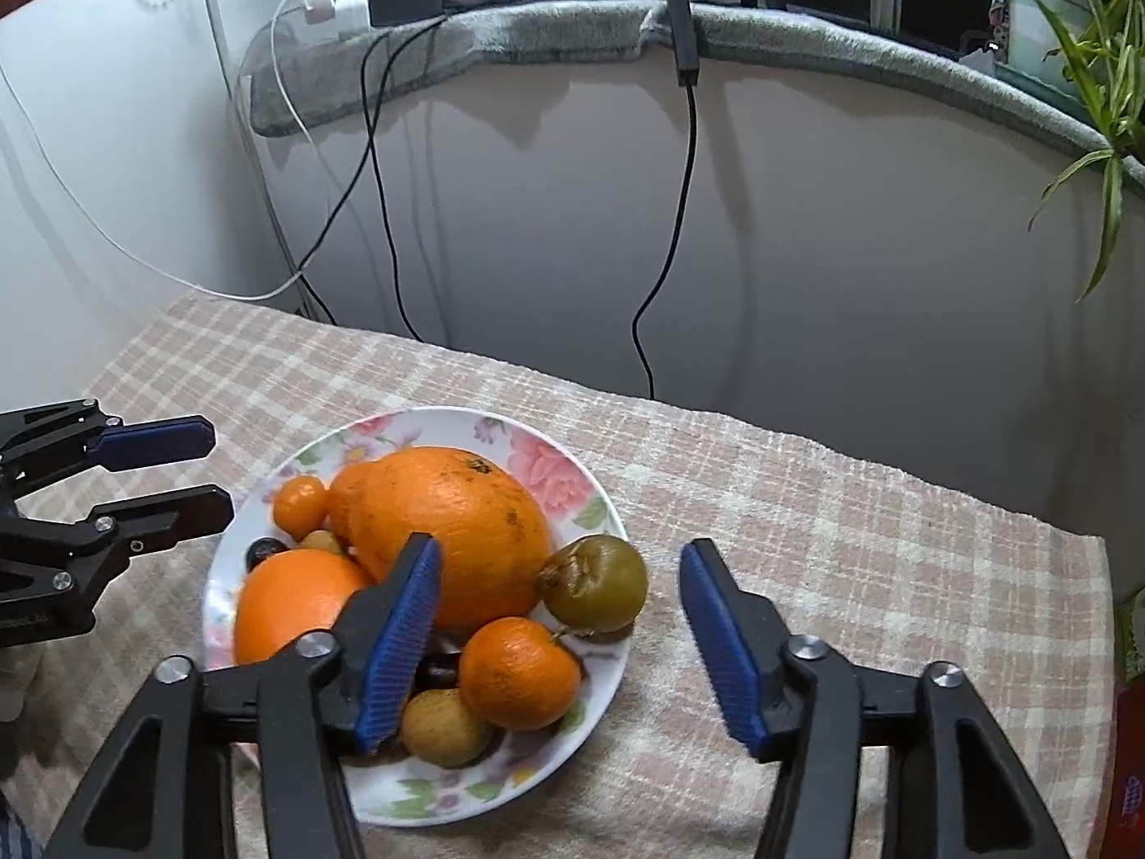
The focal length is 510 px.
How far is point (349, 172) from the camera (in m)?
0.426
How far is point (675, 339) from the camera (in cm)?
41.0
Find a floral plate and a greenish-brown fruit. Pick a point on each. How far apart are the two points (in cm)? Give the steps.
Floral plate: at (553, 474), depth ≈ 20.8 cm
Greenish-brown fruit: at (595, 583), depth ≈ 14.5 cm
Difference in the image plane ≈ 2.9 cm
Depth difference = 20.8 − 14.5 = 6.3 cm
Distance = √(difference in the image plane² + depth difference²) = √(2.9² + 6.3²) = 6.9 cm
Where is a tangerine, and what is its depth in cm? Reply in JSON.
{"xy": [520, 672], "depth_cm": 12.9}
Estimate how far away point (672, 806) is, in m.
0.136
